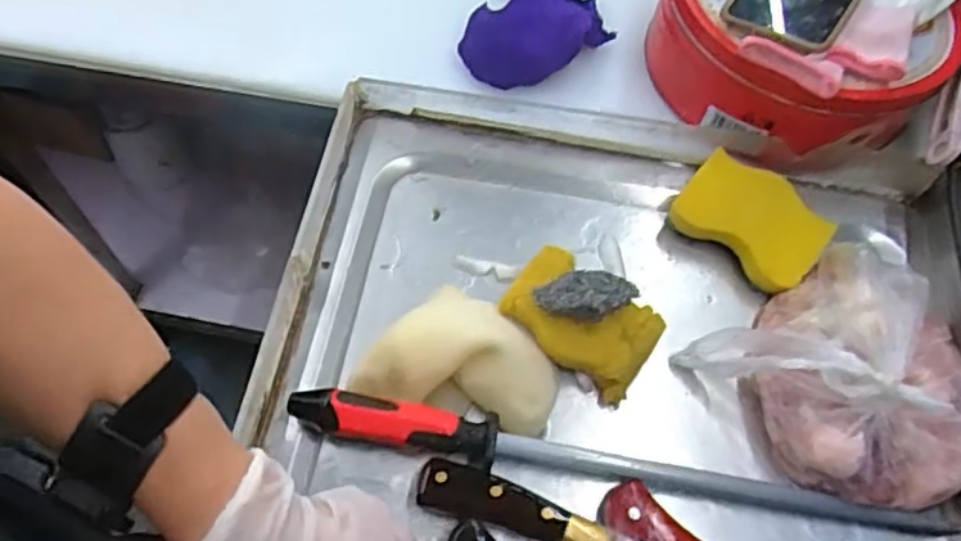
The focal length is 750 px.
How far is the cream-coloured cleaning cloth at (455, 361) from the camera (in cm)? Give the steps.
Opposite edges: (370, 346), (557, 396)
True size ≈ 13.5 cm
Apparent size = √((557 - 370)² + (396 - 346)²) = 194 px
Depth = focal length × true size / apparent size = 750 × 13.5 / 194 = 52.2 cm
